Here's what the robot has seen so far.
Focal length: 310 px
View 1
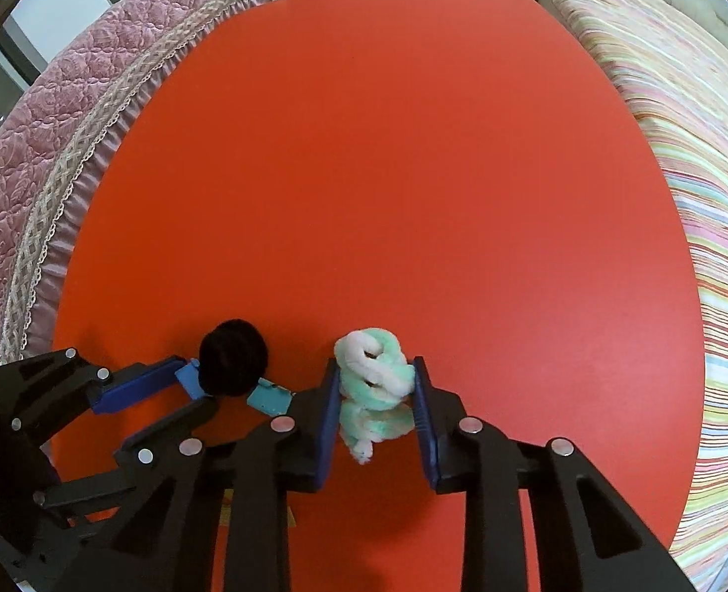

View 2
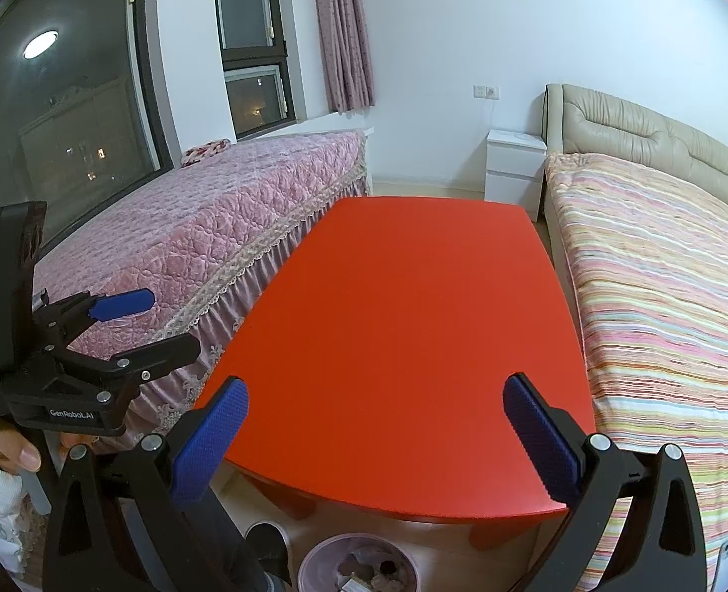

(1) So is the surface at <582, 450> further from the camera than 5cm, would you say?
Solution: Yes
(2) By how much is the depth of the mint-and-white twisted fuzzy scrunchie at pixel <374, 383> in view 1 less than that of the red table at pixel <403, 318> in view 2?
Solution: 35.7cm
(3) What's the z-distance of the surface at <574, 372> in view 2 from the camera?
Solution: About 33.6cm
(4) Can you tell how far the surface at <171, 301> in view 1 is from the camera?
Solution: About 16.3cm
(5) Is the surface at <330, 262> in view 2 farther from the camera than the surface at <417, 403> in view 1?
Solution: Yes
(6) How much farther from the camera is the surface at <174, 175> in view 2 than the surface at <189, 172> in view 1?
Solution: 66.4cm
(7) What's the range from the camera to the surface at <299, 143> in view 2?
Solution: About 82.5cm
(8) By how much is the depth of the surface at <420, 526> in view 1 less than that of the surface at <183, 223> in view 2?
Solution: 33.8cm
